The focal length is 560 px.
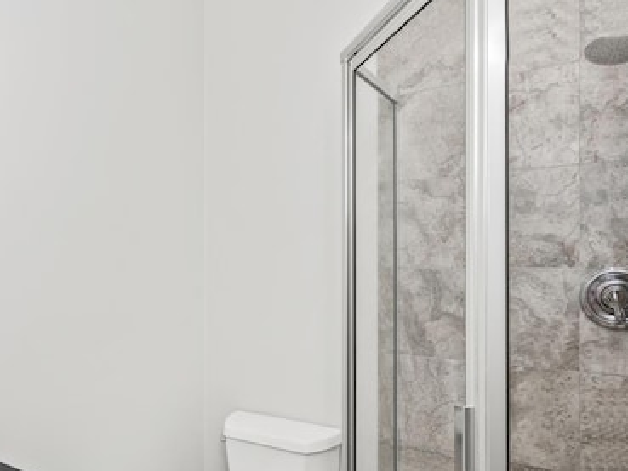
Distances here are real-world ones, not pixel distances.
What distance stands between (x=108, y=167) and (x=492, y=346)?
148 centimetres

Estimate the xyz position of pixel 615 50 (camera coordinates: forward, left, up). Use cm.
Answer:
(136, -63, 39)

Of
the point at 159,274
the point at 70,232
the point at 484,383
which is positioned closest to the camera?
the point at 484,383

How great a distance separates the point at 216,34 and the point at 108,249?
1077 millimetres

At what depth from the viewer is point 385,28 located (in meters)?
1.45

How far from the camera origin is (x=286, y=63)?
2.27 metres

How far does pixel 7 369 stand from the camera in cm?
153

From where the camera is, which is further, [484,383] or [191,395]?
[191,395]

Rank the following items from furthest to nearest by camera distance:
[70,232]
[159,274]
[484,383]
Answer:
[159,274] → [70,232] → [484,383]

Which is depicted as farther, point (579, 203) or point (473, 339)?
point (579, 203)

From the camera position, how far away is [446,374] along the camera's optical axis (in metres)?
1.11

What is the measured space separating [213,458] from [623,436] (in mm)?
1576

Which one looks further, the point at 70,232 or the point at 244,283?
the point at 244,283

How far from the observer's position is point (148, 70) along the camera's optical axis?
2.15 m

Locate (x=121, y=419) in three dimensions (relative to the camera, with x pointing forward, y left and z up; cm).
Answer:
(193, 70, -67)

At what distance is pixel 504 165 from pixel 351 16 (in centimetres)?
141

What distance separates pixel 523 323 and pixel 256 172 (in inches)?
54.9

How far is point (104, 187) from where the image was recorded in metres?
1.92

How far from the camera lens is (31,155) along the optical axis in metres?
1.66

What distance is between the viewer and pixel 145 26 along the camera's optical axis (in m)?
2.14

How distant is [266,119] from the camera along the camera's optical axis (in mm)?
2293

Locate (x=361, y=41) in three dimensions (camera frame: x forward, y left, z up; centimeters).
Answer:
(161, -12, 52)

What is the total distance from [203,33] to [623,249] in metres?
1.85
